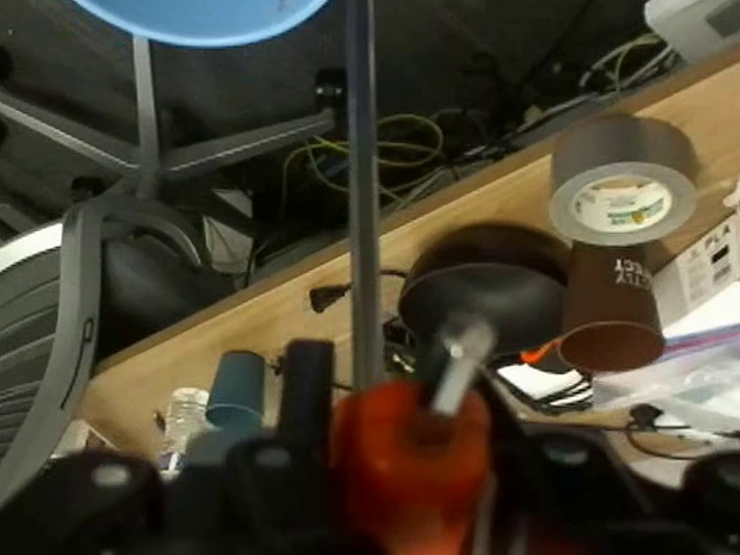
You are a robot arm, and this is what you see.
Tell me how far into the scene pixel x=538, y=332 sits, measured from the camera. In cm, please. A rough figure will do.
I'd say 103 cm.

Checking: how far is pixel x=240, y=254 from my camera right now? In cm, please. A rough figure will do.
It's 199 cm away.

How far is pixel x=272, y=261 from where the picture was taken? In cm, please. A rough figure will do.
The depth is 201 cm.

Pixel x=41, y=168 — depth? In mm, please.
Around 2103 mm.

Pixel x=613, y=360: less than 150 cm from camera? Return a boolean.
True

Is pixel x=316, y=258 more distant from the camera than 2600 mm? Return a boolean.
False

